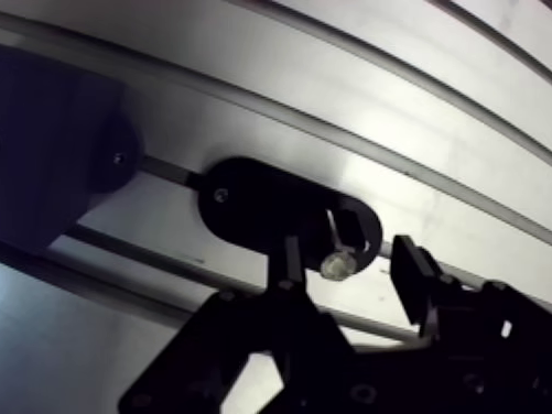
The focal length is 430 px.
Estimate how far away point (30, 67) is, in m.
0.134
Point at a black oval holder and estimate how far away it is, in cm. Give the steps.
Position in the image: (249, 204)
Endpoints: (200, 186), (380, 249)
Span in pixels = sqrt((380 - 200)^2 + (249 - 186)^2) = 191 px
Actual span ≈ 10.4 cm
Distance from the camera = focal length * actual span / span in pixels = 430 * 10.4 / 191 = 23.4 cm
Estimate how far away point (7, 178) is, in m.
0.142
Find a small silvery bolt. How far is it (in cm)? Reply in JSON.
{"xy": [335, 263], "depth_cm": 18.6}
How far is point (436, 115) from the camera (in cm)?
22.7
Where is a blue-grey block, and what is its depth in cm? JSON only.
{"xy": [29, 154], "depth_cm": 14.1}
